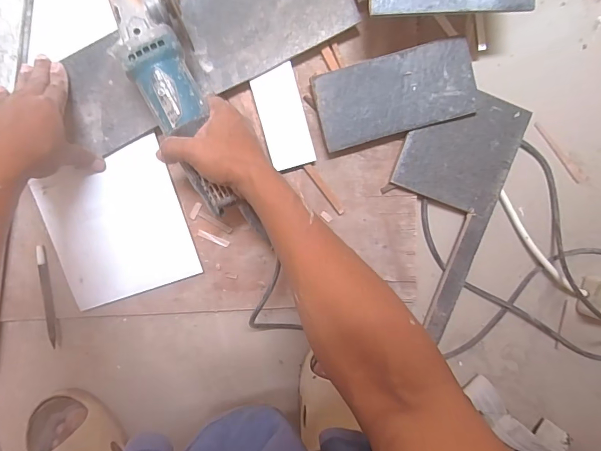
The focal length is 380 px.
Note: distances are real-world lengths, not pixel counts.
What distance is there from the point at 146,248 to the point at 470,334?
0.473m

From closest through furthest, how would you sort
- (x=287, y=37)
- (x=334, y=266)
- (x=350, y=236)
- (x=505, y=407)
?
(x=334, y=266)
(x=287, y=37)
(x=350, y=236)
(x=505, y=407)

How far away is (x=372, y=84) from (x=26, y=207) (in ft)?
1.511

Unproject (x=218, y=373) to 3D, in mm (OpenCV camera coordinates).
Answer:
(-117, 209, 534)

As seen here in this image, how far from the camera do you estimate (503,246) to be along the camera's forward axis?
552mm

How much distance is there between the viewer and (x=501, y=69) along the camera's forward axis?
1.733 feet

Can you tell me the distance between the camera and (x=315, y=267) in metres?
0.326

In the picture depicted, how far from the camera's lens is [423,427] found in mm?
251

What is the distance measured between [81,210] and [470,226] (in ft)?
1.684

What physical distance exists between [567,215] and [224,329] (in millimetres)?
517

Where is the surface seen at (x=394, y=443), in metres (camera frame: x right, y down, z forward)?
(0.062, 0.145, 0.257)

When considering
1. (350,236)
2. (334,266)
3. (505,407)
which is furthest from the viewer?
(505,407)

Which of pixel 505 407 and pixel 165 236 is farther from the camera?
pixel 505 407

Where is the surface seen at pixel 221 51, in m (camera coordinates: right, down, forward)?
(-0.096, -0.209, 0.456)

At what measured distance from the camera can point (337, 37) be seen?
19.13 inches

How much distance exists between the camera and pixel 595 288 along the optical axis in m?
0.561

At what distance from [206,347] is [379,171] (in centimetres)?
33.8

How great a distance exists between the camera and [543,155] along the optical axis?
0.548 metres

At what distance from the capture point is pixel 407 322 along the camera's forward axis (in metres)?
0.304

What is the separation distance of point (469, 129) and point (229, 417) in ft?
1.457

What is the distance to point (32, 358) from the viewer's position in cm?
49.7

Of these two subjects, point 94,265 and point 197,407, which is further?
point 197,407

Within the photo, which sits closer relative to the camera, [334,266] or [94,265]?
[334,266]
